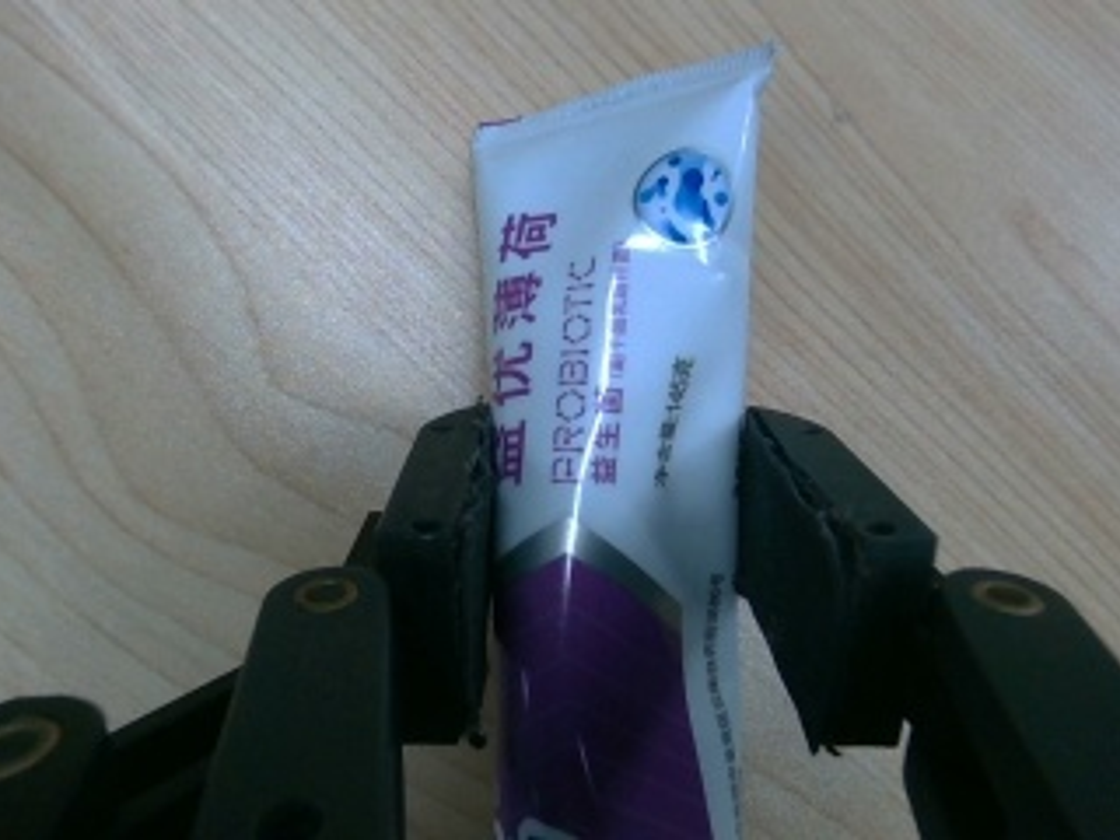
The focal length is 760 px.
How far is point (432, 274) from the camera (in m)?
0.120
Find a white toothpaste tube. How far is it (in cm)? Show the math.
Position in the image: (610, 176)
Edges: (498, 442), (736, 442)
Size in pixels = 736 − 498 = 238 px
Actual size ≈ 2.7 cm
Distance from the camera = focal length × actual size / size in pixels = 760 × 2.7 / 238 = 8.6 cm
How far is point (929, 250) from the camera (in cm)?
13.3
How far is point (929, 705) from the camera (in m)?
0.067
